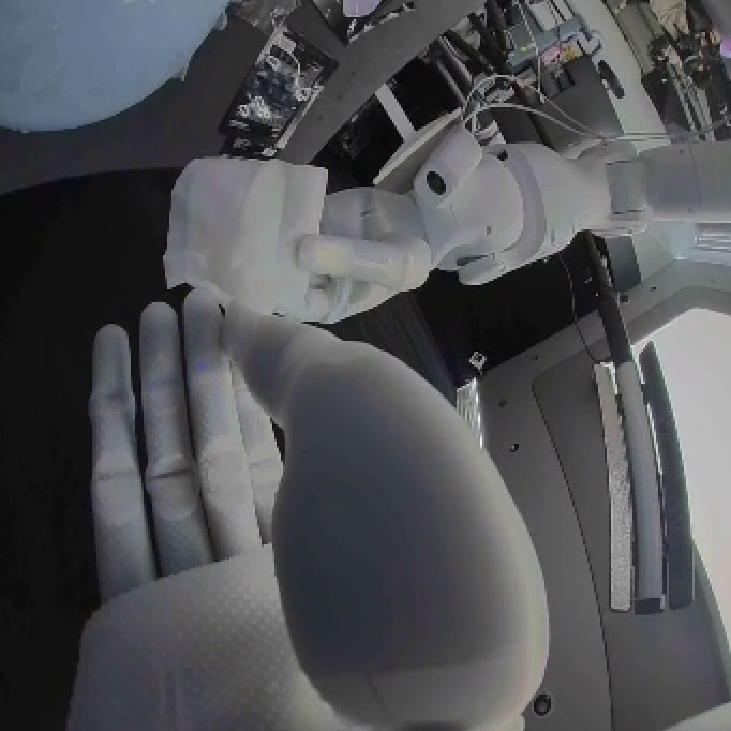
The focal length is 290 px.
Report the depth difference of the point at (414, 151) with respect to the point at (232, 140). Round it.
1.0m
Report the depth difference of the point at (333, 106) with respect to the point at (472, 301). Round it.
-2.3m
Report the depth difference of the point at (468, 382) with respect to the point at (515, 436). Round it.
1.0m
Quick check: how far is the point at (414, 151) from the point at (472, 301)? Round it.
1.6m
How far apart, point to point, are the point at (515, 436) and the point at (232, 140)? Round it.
2.2m
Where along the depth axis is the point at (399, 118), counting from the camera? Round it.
1.5m
